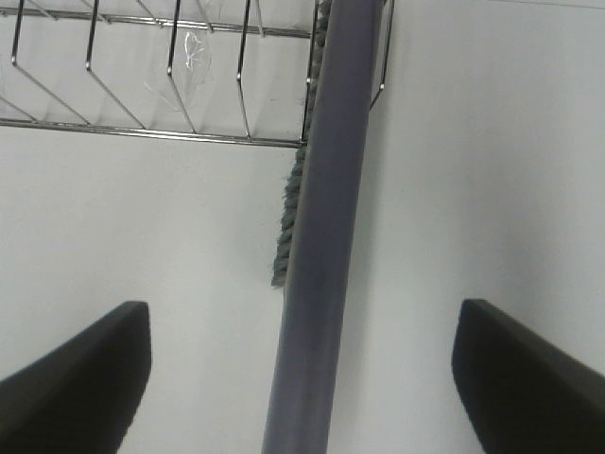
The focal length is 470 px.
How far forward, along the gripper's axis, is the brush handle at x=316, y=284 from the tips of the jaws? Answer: I'd say 11 centimetres.
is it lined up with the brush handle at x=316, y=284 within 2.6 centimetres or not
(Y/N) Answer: N
